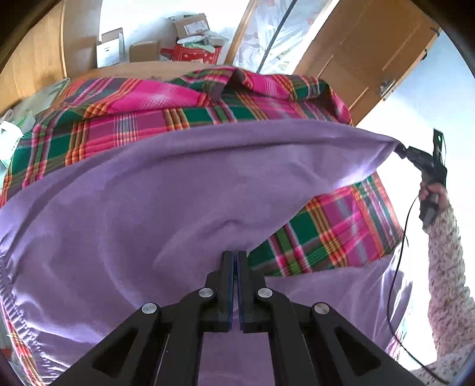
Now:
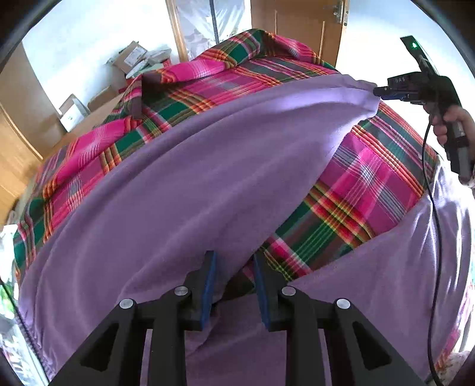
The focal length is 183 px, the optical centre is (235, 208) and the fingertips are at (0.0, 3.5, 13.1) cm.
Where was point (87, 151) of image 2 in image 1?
[153, 99]
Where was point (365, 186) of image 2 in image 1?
[351, 235]
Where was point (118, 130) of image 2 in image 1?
[189, 99]
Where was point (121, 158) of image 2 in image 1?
[189, 126]
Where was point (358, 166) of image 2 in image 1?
[350, 221]
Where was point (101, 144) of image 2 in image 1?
[170, 101]
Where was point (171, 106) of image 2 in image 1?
[241, 108]
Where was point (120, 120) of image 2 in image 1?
[192, 91]
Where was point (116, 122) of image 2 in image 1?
[188, 90]
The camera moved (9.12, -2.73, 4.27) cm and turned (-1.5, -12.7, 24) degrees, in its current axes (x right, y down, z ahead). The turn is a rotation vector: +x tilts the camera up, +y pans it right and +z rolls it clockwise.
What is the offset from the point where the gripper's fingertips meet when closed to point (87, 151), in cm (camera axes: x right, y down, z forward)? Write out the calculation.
Match in image 1: (153, 99)
Lens distortion: too large to triangulate
Estimated depth ≈ 19.3 cm
Right of the camera ≈ -22.0 cm
Down from the camera ≈ -8.5 cm
From the fingertips = (right, down, depth) - fingertips = (-22.0, -8.5, 19.3) - (0.0, 3.5, 13.1) = (-22.0, -12.0, 6.2) cm
Between the fingers? no
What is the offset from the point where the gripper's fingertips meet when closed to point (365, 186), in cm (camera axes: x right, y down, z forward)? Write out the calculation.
Match in image 1: (351, 235)
Lens distortion: too large to triangulate
Estimated depth ≈ 14.7 cm
Right of the camera ≈ 12.9 cm
Down from the camera ≈ -2.3 cm
From the fingertips = (right, down, depth) - fingertips = (12.9, -2.3, 14.7) - (0.0, 3.5, 13.1) = (12.9, -5.8, 1.6) cm
Between the fingers? no
